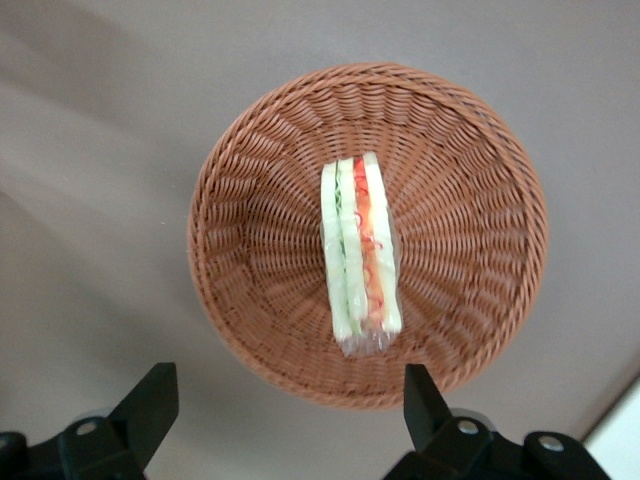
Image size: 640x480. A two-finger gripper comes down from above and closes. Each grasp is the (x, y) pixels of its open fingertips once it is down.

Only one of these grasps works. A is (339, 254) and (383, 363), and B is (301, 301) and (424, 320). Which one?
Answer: B

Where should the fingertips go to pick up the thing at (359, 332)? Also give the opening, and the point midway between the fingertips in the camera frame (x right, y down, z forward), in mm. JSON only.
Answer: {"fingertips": [[320, 302], [409, 293]], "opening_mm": 64, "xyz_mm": [30, 38, 277]}

